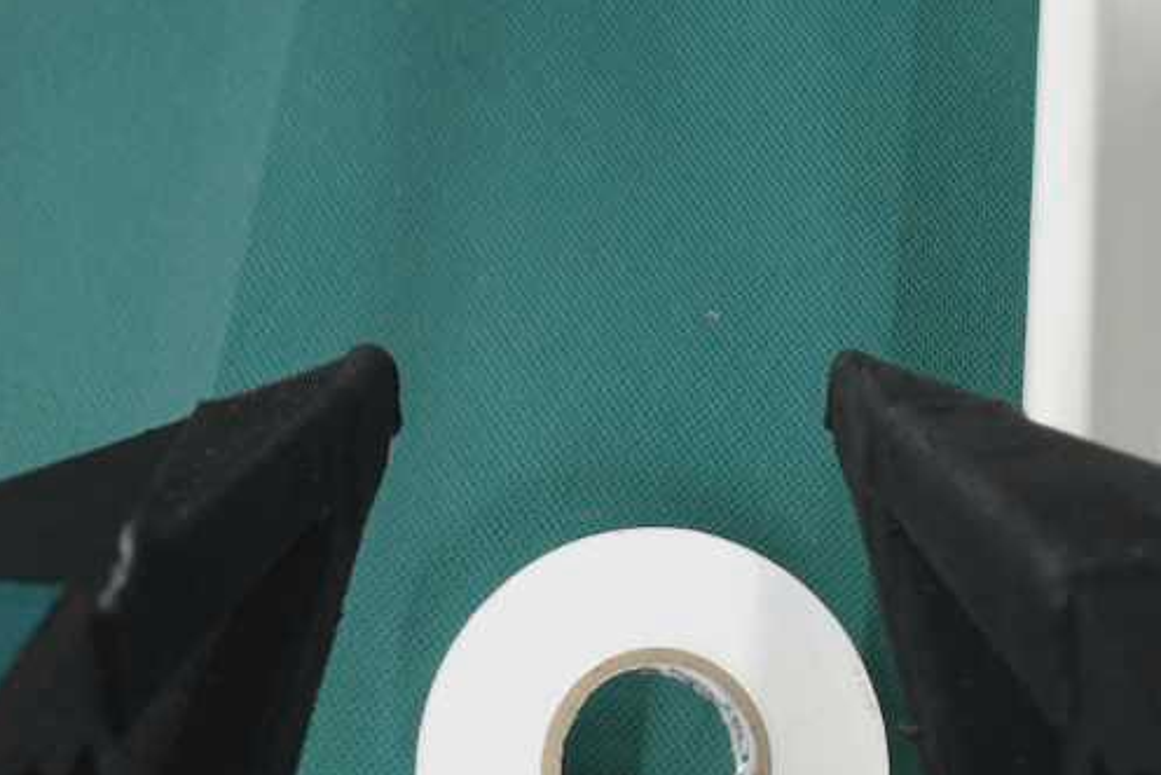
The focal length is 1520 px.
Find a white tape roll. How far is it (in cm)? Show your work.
Pixel: (684, 605)
Edges: (438, 676), (867, 676)
Size in the image = 867 - 438 = 429 px
Physical size ≈ 6.9 cm
Depth = focal length × physical size / size in the image = 1520 × 6.9 / 429 = 24.4 cm
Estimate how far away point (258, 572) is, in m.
0.114
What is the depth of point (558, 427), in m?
0.273
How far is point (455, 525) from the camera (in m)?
0.266
